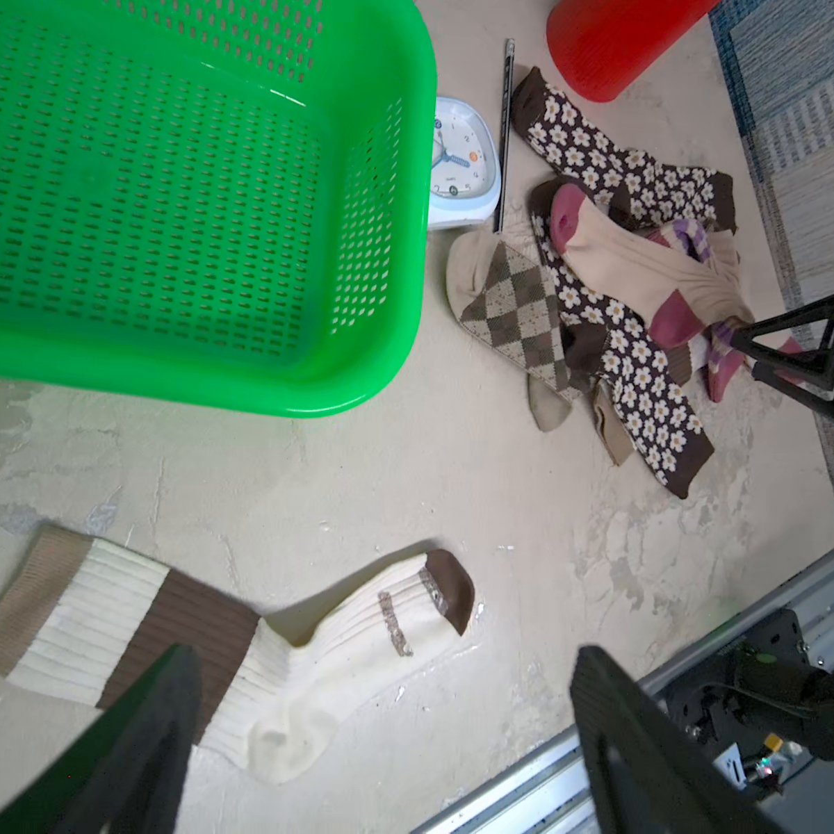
**Question:** With y growing downward, would a filter keeping objects whose y is greater than the y of the argyle sock near (520, 310) keep the cream sock near (223, 635)?
(a) yes (b) no
**Answer:** a

**Question:** Gripper shoves the argyle sock near (520, 310) sideways, camera view: which way does it go, left or right?
(a) right (b) left
**Answer:** a

**Question:** Which side of the argyle sock near (520, 310) is the cream sock near (223, 635) not on, left or right?
(a) left (b) right
**Answer:** b

**Question:** To drag the cream sock near (223, 635) away from the centre of the photo, which way should it be pulled, left or right?
(a) right (b) left
**Answer:** b

